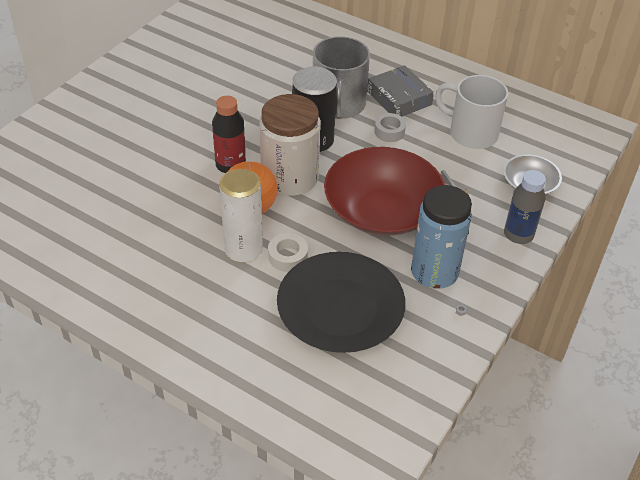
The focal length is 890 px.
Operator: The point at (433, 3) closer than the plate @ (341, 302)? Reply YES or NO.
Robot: NO
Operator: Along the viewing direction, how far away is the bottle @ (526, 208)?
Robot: 1.2 meters
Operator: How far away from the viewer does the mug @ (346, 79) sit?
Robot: 1.4 meters
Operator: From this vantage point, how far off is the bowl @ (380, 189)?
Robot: 1.3 meters
